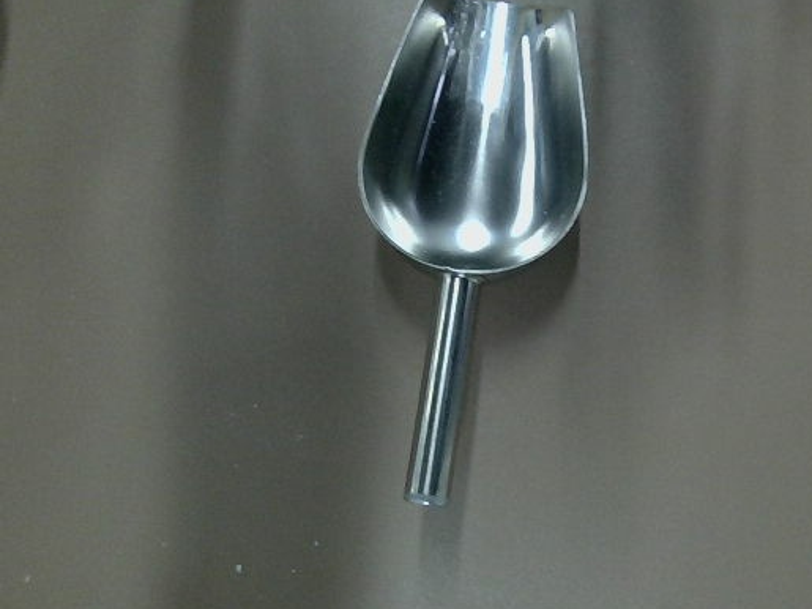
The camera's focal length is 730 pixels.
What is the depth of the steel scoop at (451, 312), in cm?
33.1
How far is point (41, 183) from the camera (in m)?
0.345
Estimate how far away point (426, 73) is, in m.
0.326
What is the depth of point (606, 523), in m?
0.341
